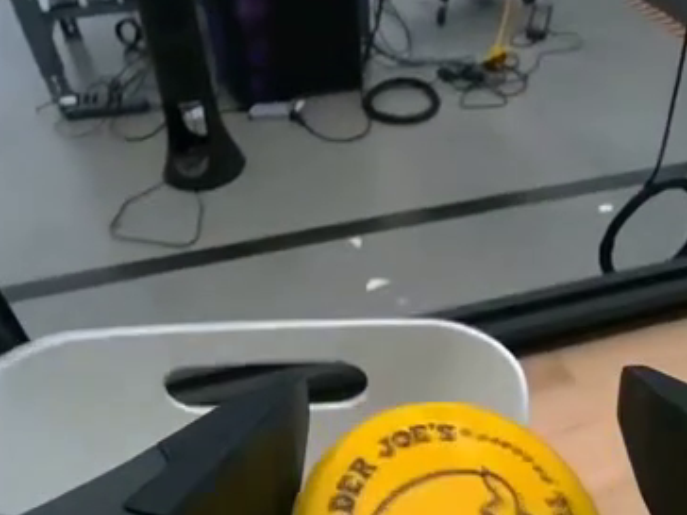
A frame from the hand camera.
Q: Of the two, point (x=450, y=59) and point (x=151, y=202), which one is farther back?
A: point (x=450, y=59)
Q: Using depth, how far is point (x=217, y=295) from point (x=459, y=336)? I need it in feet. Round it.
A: 5
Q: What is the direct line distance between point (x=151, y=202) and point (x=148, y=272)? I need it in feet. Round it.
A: 1
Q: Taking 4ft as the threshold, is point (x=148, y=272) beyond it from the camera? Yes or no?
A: yes
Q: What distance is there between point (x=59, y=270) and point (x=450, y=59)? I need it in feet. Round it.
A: 5
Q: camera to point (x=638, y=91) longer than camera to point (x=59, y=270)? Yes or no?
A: yes
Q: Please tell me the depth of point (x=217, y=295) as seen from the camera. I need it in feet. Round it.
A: 5
